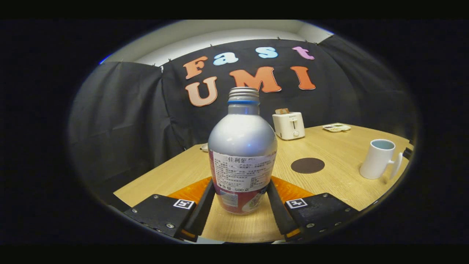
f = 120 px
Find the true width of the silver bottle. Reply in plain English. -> 2.4 in, roughly.
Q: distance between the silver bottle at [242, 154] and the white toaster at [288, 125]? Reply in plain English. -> That's roughly 21.7 in.
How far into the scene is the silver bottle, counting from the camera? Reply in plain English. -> It's 3.6 in away.
